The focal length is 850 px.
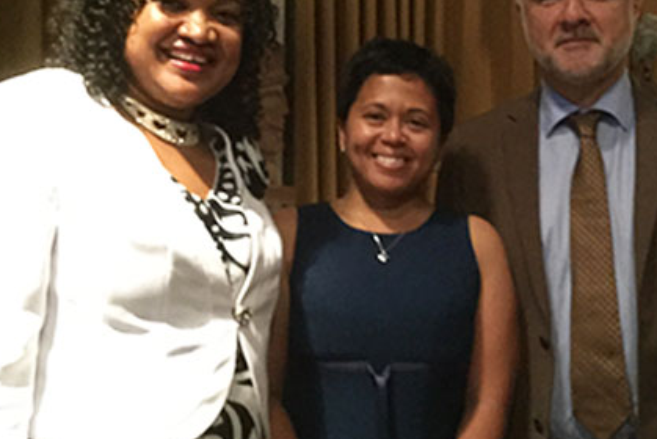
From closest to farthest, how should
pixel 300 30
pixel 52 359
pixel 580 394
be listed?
pixel 52 359 < pixel 580 394 < pixel 300 30

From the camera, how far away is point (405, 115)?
151 centimetres

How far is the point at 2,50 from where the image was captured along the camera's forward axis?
111 inches

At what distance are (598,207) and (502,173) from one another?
194mm

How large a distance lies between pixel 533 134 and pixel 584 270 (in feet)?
0.95

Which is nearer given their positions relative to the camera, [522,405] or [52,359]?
[52,359]

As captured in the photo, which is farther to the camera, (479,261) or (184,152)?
(479,261)

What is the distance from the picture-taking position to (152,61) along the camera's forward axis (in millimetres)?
1205

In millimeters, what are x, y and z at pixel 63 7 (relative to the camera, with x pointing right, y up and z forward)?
(-383, 308, 1252)

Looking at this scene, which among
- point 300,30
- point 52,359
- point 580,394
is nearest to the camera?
point 52,359

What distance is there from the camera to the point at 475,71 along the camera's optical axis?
3754mm

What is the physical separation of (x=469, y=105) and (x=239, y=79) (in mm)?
2504

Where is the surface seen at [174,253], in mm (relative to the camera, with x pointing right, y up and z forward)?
(-203, -45, 1139)

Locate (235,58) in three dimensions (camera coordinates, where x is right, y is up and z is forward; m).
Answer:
(-0.14, 0.24, 1.28)

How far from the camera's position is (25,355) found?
1063mm

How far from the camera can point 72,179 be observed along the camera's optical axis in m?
1.10

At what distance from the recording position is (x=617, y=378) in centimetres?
150

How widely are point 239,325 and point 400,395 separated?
38 cm

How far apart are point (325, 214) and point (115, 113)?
0.50m

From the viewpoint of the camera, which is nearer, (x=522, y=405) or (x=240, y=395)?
(x=240, y=395)

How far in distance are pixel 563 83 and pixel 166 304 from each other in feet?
3.01

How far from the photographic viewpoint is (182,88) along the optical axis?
1.21 m

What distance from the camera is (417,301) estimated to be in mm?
1469
